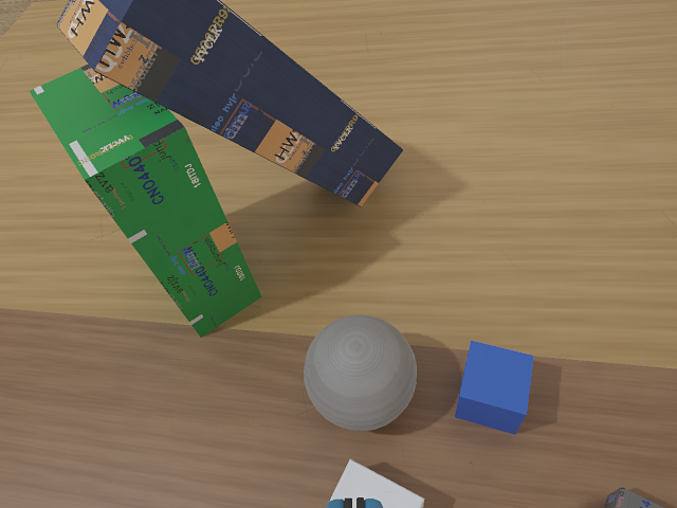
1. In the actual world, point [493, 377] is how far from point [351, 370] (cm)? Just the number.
7.1
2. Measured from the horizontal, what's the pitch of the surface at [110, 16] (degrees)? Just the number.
35
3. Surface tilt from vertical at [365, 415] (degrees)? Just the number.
22
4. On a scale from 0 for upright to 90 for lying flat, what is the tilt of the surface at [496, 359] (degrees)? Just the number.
90
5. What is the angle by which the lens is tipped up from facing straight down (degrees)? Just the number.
37
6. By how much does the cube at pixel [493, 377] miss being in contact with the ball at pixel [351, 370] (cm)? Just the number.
2.1
